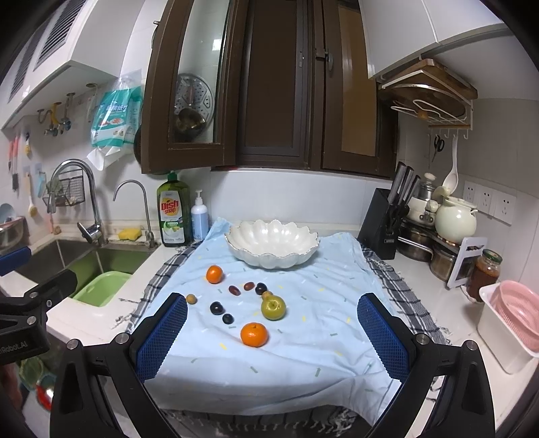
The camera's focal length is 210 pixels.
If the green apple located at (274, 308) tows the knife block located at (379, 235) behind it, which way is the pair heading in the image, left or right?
left
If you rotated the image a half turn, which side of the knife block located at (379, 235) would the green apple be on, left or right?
right
